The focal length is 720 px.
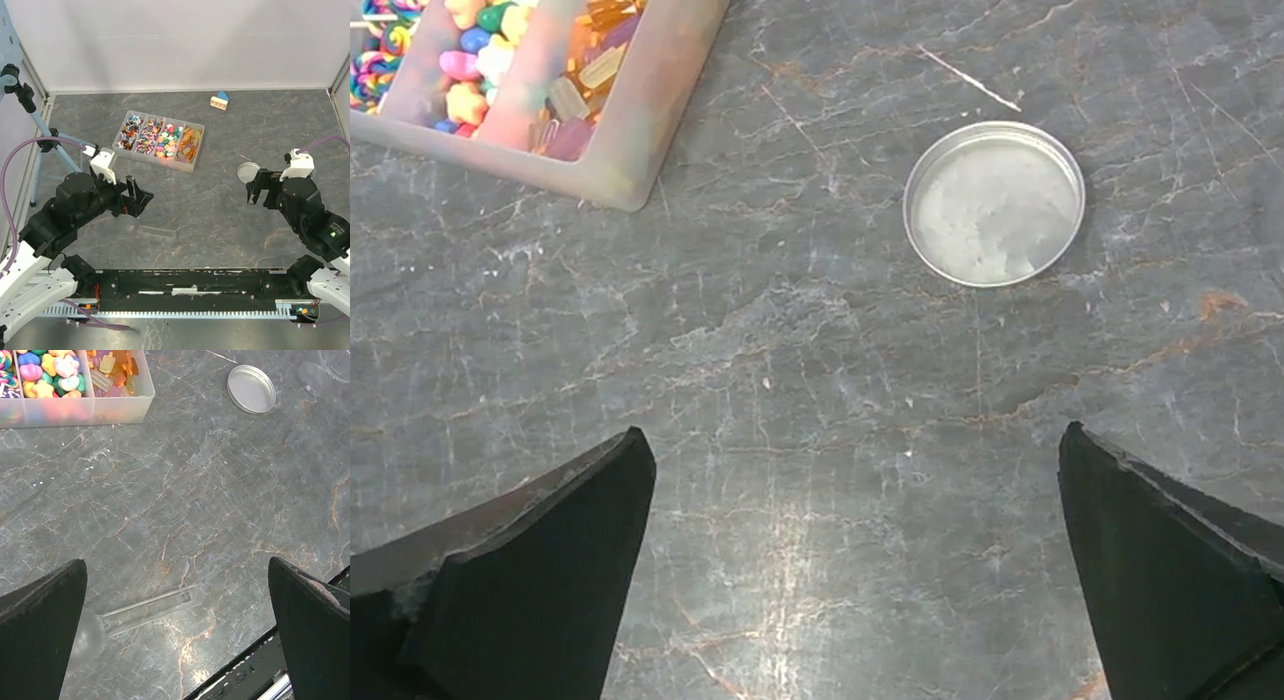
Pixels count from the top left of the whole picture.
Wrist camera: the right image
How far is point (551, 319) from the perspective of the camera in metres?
0.408

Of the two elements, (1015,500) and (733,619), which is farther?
(733,619)

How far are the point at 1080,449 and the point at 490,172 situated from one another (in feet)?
1.331

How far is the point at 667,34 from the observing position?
384mm

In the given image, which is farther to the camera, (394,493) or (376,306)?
(376,306)

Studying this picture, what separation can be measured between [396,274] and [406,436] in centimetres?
10.3

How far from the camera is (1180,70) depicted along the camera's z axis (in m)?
0.337

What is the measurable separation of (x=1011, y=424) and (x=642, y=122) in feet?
0.800

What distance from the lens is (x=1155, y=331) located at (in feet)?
1.022

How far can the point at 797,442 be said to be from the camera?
1.143 ft

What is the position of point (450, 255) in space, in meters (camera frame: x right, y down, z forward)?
(-0.217, -0.056, 0.442)

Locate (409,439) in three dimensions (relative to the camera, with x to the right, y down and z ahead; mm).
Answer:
(-229, 51, 417)

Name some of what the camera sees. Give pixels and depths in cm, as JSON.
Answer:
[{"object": "round silver lid", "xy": [993, 204], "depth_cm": 34.6}, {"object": "candies", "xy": [477, 32], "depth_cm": 42.9}]

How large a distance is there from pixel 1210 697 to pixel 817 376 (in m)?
0.277

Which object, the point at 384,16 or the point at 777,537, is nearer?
the point at 777,537

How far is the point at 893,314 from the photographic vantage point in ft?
1.147

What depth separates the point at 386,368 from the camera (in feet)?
1.427

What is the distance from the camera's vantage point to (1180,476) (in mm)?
294
